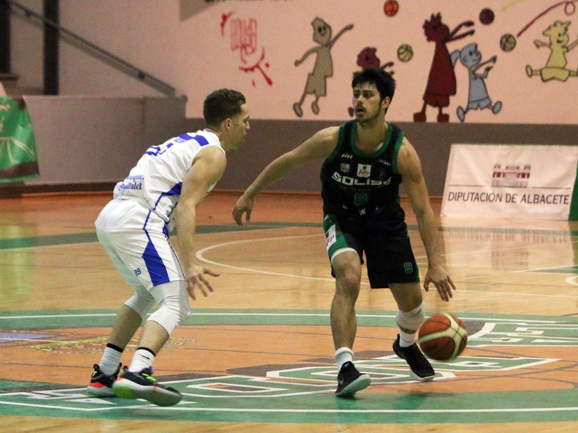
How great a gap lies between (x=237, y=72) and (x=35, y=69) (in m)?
6.01

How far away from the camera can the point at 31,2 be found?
49649 millimetres

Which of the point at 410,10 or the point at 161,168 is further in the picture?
the point at 410,10

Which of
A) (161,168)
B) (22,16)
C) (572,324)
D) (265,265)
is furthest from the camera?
(22,16)

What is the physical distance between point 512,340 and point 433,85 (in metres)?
27.0

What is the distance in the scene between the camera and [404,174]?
12.5 m

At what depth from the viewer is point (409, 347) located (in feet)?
41.9

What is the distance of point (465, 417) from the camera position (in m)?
10.6

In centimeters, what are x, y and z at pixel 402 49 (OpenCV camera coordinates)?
(226, -333, 4259)

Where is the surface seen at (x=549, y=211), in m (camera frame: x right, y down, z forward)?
(4.16, -0.09, 34.29)

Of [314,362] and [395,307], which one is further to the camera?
[395,307]

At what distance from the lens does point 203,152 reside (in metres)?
11.7

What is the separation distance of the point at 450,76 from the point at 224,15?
6.77 m

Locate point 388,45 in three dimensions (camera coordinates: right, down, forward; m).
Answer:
(1.99, -3.43, 42.89)

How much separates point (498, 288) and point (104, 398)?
9.31m

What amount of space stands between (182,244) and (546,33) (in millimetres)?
29400

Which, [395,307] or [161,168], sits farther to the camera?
[395,307]

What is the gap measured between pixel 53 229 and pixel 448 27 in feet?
42.4

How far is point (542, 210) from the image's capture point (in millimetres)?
34398

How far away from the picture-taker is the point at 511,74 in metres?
40.5

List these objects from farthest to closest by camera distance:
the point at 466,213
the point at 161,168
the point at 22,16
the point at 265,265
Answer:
the point at 22,16 → the point at 466,213 → the point at 265,265 → the point at 161,168

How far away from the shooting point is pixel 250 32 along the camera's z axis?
45794mm

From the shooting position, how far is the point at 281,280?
21465mm
